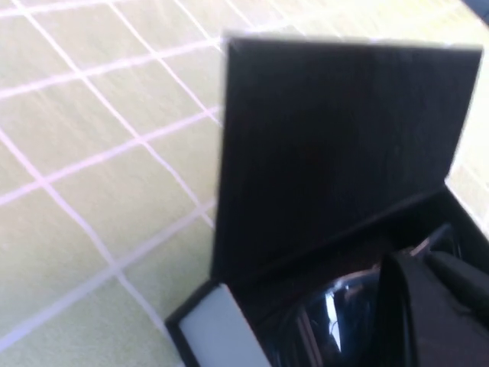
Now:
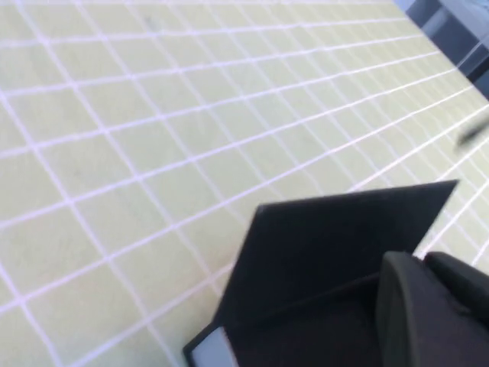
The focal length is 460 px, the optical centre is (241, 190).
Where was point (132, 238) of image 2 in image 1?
[80, 155]
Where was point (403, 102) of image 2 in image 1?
[396, 10]
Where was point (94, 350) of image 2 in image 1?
[30, 319]
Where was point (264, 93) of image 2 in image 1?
out of view
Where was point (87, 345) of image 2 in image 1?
[18, 311]
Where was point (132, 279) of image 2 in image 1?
[85, 211]
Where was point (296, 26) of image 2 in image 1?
out of view
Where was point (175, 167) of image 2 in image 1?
[135, 64]
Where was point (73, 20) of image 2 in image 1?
out of view
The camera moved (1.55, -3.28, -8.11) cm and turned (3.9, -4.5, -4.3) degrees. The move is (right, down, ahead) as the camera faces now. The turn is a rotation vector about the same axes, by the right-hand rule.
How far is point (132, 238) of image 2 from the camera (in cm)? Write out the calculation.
In image 1: (80, 155)
Lens distortion: small
Corrected for the turn = (80, 155) rotated by (-3.9, 4.5, 4.3) degrees = (122, 177)
Disparity in y = 177 - 238 = -61 px
Pixels from centre = 177 - 190 = -13 px
Depth = (focal length · move down - pixels from centre · move ahead) / disparity = (460 · (-3.28) - (-13) · (-8.11)) / (-61) = (-1508.8 - 105.43) / (-61) = -1614.23 / (-61) = 26.5 cm
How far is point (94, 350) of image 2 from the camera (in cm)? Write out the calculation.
In image 1: (30, 319)
Lens distortion: small
Corrected for the turn = (30, 319) rotated by (-3.9, 4.5, 4.3) degrees = (59, 334)
Disparity in x = 59 - 94 = -35 px
Pixels from centre = 59 - 241 = -182 px
Depth = (focal length · move right - pixels from centre · move ahead) / disparity = (460 · 1.55 - (-182) · (-8.11)) / (-35) = (713 - 1476.02) / (-35) = -763.02 / (-35) = 21.8 cm
